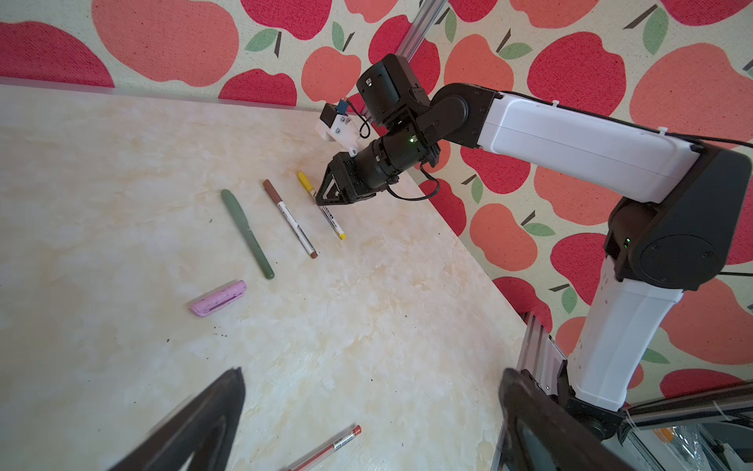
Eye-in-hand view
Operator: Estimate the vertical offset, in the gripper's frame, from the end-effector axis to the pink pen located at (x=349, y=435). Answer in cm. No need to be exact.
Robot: The TCP, moving up or down in the gripper's frame to center on the pink pen located at (x=349, y=435), needs to go 23 cm down.
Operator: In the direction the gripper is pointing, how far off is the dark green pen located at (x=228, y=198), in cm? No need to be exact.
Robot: 29 cm forward.
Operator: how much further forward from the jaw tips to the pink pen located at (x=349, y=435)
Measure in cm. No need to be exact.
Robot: 11 cm ahead.
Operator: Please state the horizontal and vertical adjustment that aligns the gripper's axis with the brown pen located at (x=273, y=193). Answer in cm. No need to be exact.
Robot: Move 15 cm to the left and 5 cm down.
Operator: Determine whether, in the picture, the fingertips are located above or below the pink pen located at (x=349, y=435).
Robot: The fingertips appear above the pink pen located at (x=349, y=435) in the picture.
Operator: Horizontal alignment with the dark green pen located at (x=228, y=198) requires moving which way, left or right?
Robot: Left for the dark green pen located at (x=228, y=198).
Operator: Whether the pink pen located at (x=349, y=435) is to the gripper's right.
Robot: No
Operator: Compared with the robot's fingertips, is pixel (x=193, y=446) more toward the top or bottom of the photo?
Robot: Pixel (x=193, y=446) is nearer the bottom of the photo than the robot's fingertips.
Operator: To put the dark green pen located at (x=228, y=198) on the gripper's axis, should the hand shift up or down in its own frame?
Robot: The gripper should go down.
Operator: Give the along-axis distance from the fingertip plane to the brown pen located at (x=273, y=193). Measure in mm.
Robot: Roughly 339 mm.
